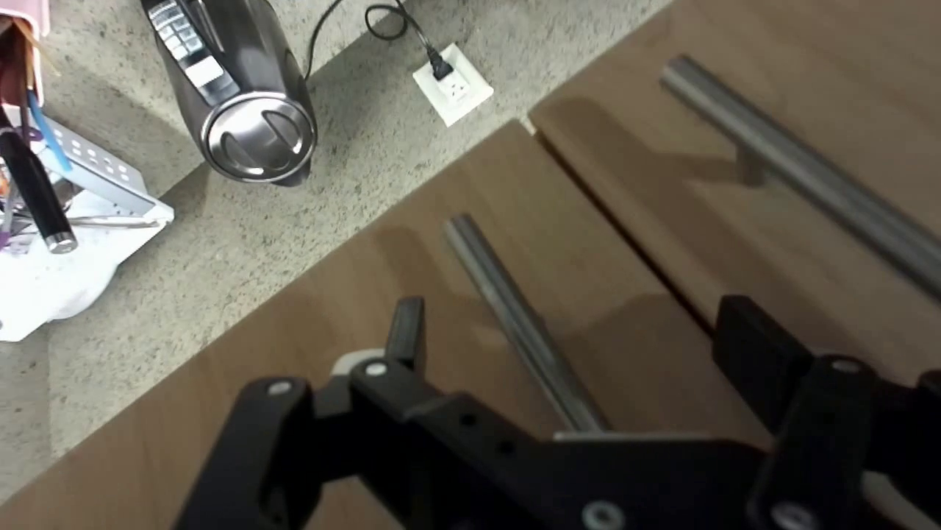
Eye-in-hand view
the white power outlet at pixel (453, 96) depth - 68 centimeters.
